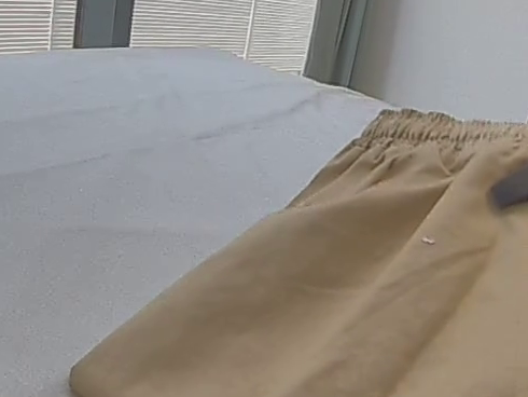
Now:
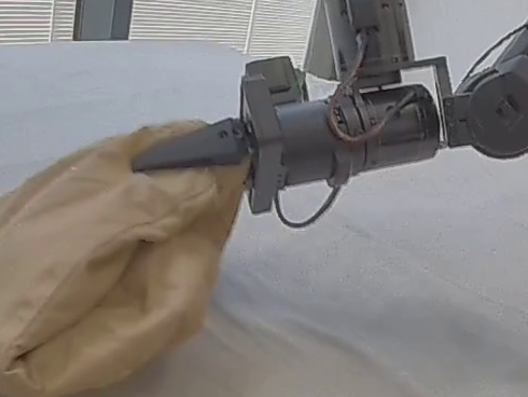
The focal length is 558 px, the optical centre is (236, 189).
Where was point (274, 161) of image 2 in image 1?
moved
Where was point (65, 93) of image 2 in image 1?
[66, 101]
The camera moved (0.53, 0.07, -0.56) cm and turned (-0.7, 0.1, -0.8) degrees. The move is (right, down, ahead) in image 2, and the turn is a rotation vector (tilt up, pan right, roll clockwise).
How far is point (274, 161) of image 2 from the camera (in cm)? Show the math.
In image 1: it moved, so can't triangulate
Depth: about 35.8 cm
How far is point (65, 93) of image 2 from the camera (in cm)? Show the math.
In image 1: (66, 101)
Lens distortion: too large to triangulate
Depth: about 88.5 cm
